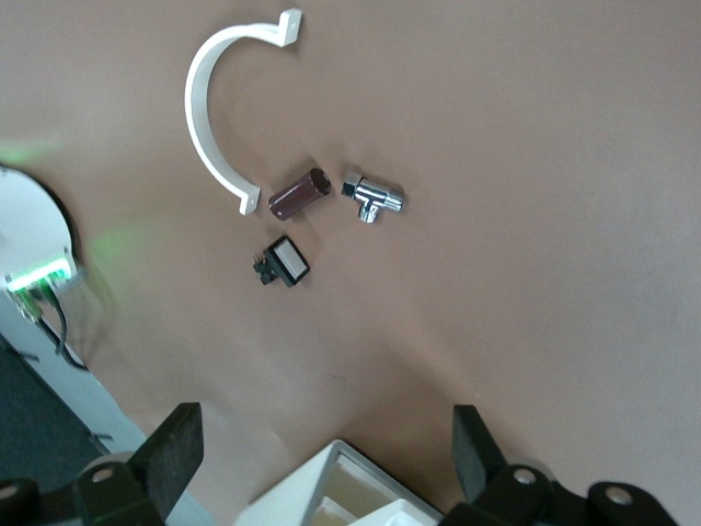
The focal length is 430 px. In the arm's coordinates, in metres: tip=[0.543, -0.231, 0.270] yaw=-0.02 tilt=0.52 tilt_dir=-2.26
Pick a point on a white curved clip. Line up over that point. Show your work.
White curved clip: at (280, 35)
Going straight down, the gripper lands at: (441, 201)
Offset right in the image ≈ -0.140 m
Offset up in the image ≈ 0.140 m
Image right, in the arm's axes = (cos(yaw), sin(yaw)) = (cos(-0.02), sin(-0.02)) = (1.000, -0.020)
Image up, in the arm's axes = (-sin(yaw), cos(yaw)) = (0.020, 1.000)
Move = offset right · image right + offset up · image up = -0.140 · (1.000, -0.020) + 0.140 · (0.020, 1.000) = (-0.137, 0.143) m
Target = tip + move = (0.543, -0.231) + (-0.137, 0.143) = (0.406, -0.088) m
Distance to move = √((-0.137)² + 0.143²) = 0.198 m
Lined up already (within 0.02 m)? 0.198 ≥ 0.02, so no
